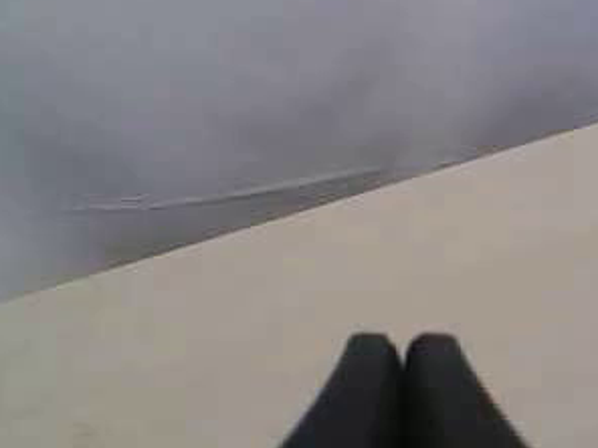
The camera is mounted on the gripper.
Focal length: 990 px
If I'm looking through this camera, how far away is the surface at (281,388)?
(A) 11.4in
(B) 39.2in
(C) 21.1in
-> C
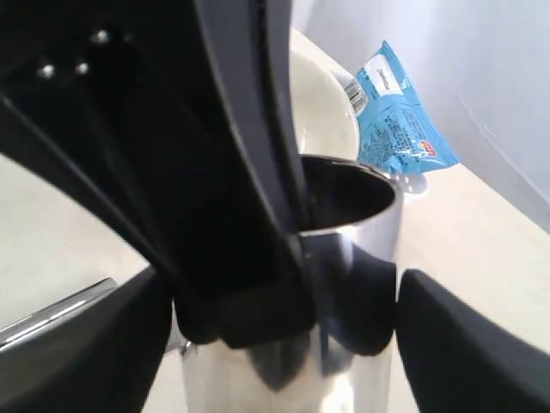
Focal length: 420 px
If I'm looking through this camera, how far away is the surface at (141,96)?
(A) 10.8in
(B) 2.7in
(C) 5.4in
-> B
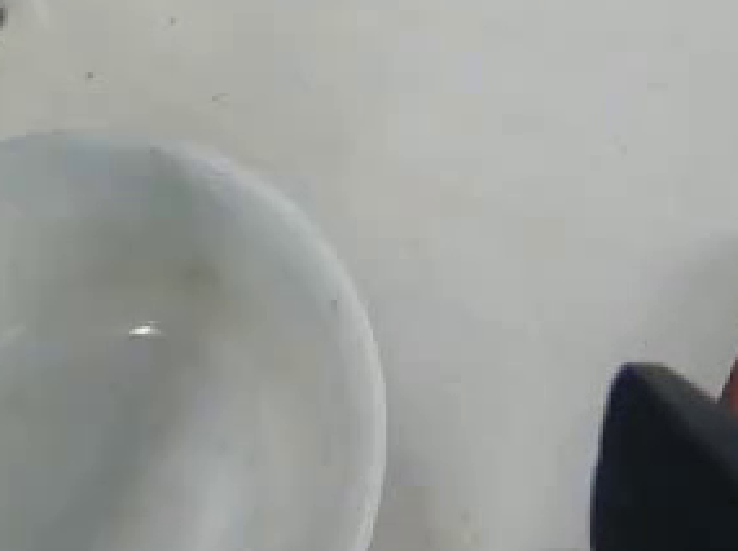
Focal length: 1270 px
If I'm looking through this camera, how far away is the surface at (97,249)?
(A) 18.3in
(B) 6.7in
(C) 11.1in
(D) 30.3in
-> C
